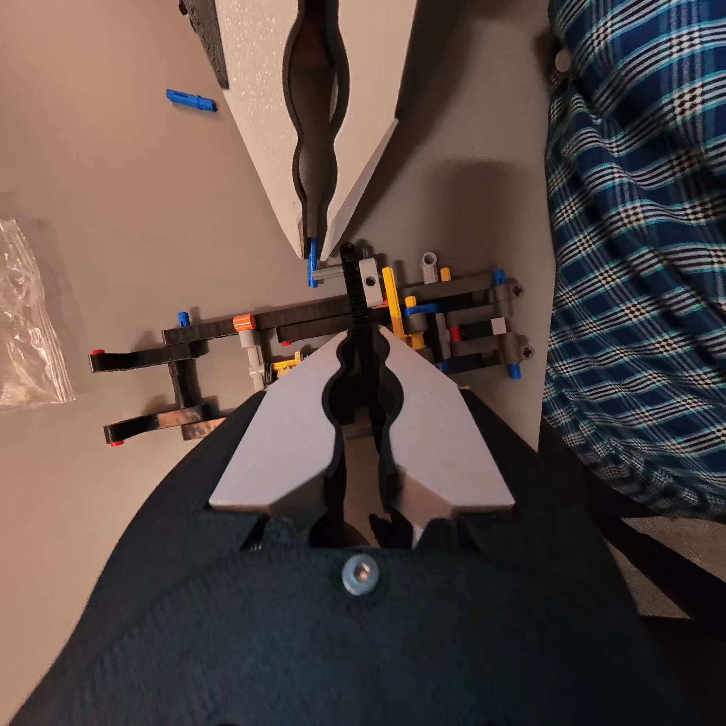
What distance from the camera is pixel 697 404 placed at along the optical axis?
0.149 metres

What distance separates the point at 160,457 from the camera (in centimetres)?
16.2

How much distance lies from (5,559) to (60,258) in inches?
6.22

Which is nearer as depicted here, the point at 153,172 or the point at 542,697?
the point at 542,697

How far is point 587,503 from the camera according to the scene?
0.262 metres

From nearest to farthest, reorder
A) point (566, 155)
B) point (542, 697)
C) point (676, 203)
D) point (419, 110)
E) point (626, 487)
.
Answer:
1. point (542, 697)
2. point (676, 203)
3. point (566, 155)
4. point (419, 110)
5. point (626, 487)

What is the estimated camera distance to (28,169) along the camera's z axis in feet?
0.524

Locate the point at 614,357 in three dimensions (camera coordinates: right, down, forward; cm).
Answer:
(13.7, -0.3, 16.6)

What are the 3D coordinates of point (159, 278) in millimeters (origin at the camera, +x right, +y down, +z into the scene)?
(-109, -45, 163)

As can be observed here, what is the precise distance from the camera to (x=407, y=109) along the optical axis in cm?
17.0

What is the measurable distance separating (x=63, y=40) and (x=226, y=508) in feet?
0.847

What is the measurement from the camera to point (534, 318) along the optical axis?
0.172 m

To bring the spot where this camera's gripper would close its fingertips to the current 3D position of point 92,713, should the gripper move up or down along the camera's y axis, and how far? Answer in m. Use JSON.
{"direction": "down", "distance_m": 0.058}

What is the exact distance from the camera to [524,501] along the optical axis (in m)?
0.064

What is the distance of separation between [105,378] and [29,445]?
0.051 meters

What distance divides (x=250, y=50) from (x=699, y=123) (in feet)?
0.482

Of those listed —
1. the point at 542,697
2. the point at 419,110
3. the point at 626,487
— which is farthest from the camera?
the point at 626,487

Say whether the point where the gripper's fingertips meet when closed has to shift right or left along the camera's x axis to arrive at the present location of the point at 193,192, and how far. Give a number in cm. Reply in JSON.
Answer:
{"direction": "left", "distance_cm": 9.2}

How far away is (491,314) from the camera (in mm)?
158

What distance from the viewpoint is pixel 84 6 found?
161 millimetres

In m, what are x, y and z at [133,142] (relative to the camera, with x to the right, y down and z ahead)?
(-0.122, -0.118, 0.162)

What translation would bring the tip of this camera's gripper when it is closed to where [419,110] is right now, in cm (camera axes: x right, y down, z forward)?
(3.1, -12.6, 1.9)

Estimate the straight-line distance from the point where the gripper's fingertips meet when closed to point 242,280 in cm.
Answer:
7.3

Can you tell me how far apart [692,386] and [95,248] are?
0.303 meters

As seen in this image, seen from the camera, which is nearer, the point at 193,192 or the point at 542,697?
the point at 542,697

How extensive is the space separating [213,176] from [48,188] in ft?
0.278

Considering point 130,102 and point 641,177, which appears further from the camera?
point 130,102
